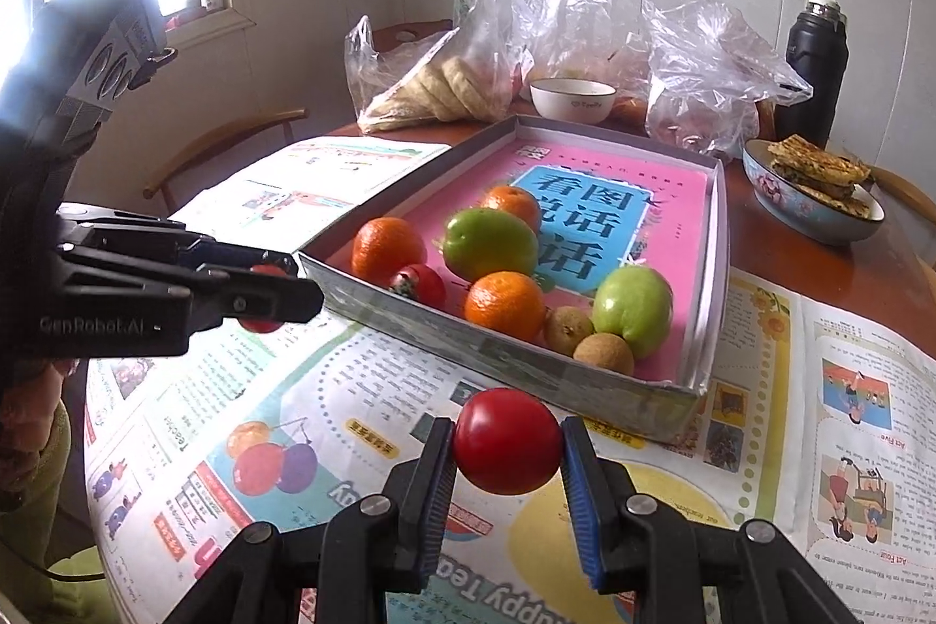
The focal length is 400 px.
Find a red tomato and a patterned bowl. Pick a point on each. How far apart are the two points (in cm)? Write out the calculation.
Red tomato: pixel (509, 438), depth ≈ 10.3 cm
Patterned bowl: pixel (810, 217), depth ≈ 28.9 cm
Offset across the image ≈ 31.0 cm
Depth offset = 28.9 - 10.3 = 18.6 cm
Distance = √(offset across the image² + depth offset²) = √(31.0² + 18.6²) = 36.2 cm
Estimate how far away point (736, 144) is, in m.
0.38
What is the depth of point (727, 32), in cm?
34.8
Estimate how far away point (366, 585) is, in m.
0.06
